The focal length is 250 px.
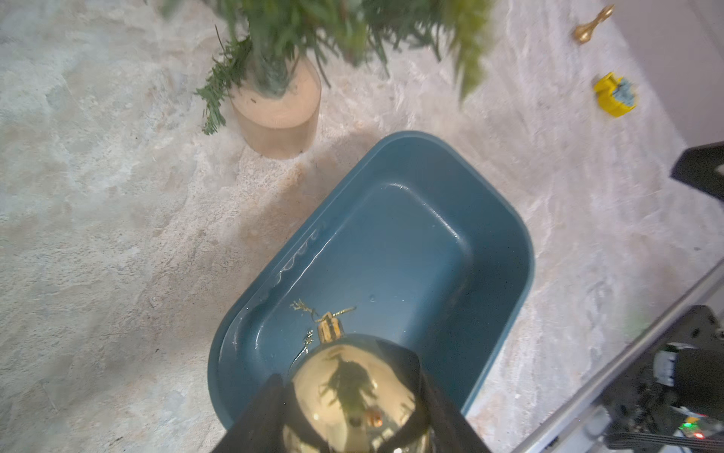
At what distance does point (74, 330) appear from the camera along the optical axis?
0.189 metres

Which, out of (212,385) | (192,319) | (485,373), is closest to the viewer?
(212,385)

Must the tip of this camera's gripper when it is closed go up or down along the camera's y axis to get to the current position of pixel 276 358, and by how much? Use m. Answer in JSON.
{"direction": "down", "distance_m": 0.044}

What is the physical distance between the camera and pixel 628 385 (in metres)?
0.267

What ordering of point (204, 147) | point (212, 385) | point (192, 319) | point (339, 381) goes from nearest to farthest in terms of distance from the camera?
1. point (339, 381)
2. point (212, 385)
3. point (192, 319)
4. point (204, 147)

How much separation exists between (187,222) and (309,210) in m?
0.104

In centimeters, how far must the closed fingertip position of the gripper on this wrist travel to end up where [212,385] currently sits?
10.5

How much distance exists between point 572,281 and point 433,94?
0.258 meters

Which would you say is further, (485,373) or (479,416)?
(479,416)

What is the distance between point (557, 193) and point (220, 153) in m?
0.380

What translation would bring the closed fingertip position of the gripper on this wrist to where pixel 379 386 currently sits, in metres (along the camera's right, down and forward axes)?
(0.009, -0.007, -0.016)

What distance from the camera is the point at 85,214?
0.203 meters

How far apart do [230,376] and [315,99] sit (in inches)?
7.98

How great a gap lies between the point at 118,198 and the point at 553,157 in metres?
0.465

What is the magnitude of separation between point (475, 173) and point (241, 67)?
205 mm

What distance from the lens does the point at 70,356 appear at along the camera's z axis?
0.611 feet

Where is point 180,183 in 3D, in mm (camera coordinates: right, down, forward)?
(-151, -45, 222)

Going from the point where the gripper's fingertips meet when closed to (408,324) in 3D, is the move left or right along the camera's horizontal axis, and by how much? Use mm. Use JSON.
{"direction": "right", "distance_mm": 53}

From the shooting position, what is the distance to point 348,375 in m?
0.081

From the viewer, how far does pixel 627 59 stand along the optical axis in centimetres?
38.0

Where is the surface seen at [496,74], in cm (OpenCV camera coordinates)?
(18.2, -19.3, 31.8)

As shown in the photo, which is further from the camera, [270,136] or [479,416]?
[479,416]

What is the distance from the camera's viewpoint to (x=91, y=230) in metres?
0.202

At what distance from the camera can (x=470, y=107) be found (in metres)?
0.300

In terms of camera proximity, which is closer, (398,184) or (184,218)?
(184,218)

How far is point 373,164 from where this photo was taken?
20.4 cm

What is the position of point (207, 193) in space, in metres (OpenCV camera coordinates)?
(-0.129, -0.037, 0.225)
